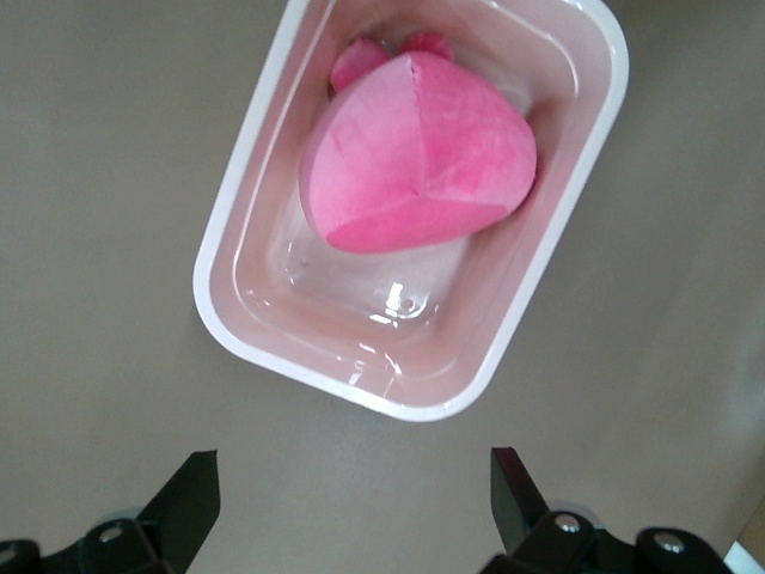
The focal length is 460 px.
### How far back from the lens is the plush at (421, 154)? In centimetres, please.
It's about 33.1 cm away.

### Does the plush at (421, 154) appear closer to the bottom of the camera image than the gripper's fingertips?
No.

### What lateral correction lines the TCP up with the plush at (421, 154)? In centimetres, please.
3.8 cm right, more or less.

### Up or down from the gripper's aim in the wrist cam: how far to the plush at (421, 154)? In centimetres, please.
Go 13.5 cm up.

